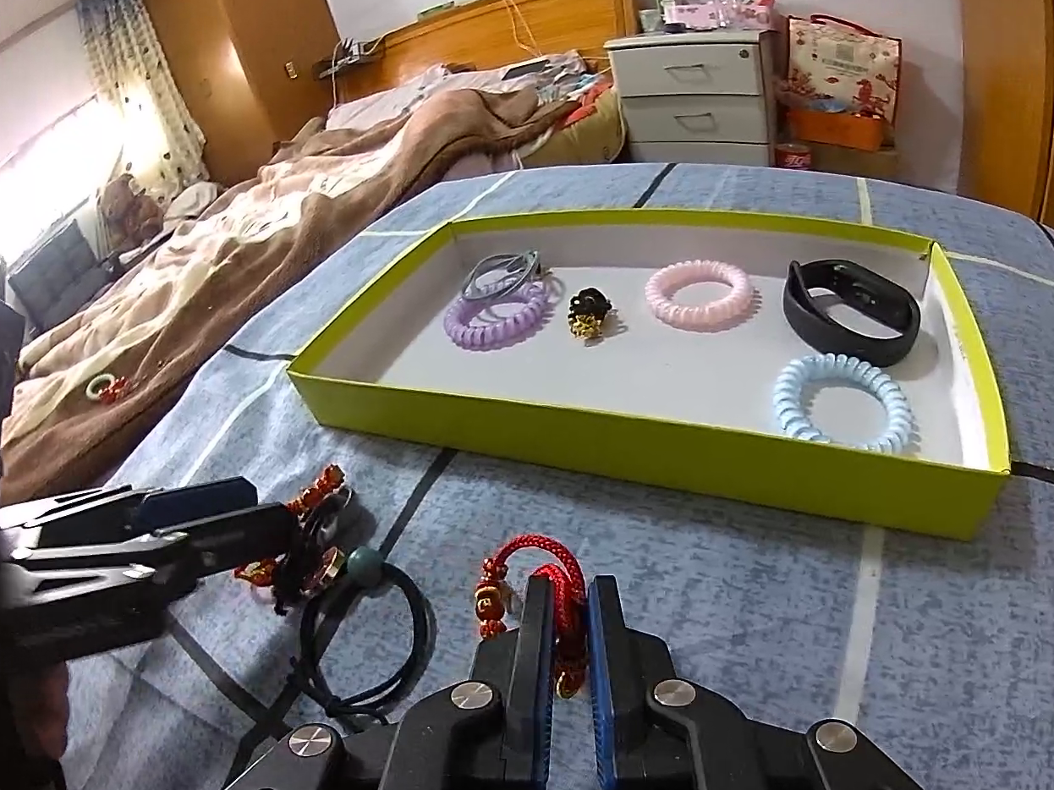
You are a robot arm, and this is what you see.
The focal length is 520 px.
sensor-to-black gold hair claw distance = 0.223 metres.
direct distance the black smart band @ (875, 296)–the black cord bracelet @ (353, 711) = 0.255 metres.
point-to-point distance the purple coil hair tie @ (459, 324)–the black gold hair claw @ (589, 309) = 0.068 metres.
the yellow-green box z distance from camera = 0.191 metres.
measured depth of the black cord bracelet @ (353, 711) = 0.134 metres.
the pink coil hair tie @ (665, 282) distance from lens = 0.238 metres.
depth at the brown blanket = 1.018 metres.
